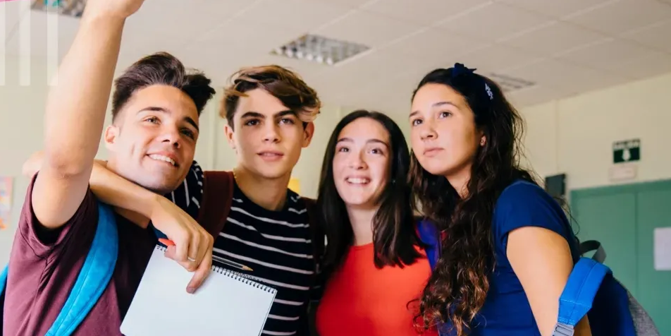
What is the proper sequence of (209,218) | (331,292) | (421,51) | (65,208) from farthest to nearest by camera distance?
(421,51) → (331,292) → (209,218) → (65,208)

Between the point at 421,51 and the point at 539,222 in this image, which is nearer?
the point at 539,222

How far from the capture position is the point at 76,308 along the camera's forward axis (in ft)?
3.35

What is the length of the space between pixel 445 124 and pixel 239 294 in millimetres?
730

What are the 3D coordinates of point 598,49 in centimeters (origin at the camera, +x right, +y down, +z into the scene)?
(226, -102, 560)

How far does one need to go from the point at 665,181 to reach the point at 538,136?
1.64m

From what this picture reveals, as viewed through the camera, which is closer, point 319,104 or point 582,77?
point 319,104

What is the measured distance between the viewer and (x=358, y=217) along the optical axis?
1.82 meters

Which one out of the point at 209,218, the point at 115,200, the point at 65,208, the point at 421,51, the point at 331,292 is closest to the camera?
the point at 65,208

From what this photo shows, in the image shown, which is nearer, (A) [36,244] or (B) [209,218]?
(A) [36,244]

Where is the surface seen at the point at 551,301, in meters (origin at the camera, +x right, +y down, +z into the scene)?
(0.42, 0.26, 1.26)

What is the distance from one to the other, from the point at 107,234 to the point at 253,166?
0.50 m

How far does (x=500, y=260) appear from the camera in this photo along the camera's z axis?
1419 mm

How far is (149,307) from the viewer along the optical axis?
107 centimetres

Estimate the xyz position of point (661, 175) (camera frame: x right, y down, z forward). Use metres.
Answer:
(3.19, 0.07, 6.39)

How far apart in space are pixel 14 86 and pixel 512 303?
17.6ft

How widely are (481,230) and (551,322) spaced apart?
277mm

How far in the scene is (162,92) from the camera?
1.25 meters

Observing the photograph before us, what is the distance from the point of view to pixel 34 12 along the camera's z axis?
462cm

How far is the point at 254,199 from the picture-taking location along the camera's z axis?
1.54 metres

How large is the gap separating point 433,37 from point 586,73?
2.00m

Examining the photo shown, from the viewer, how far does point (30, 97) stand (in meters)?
5.64

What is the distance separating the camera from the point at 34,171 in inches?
46.7
